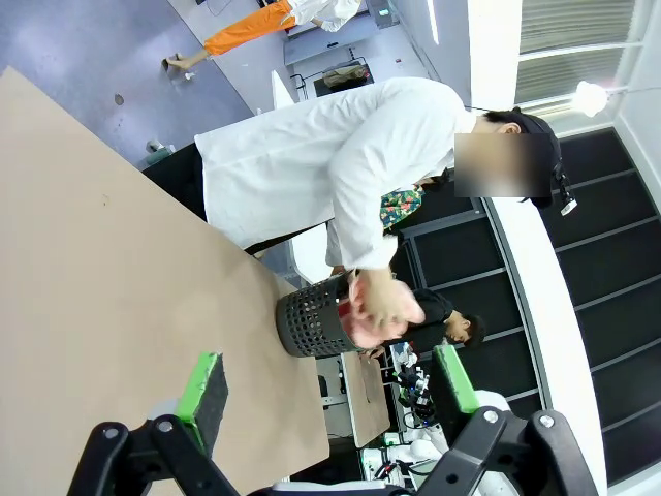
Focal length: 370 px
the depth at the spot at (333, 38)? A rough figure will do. ~5.0 m
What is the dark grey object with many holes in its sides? It is a plastic basket.
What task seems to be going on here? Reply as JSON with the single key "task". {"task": "a person is handling a pink item at the basket on the table"}
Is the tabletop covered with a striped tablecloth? No, the tabletop is bare.
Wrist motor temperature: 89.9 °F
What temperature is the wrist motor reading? The wrist motor is reading 89.9 °F.
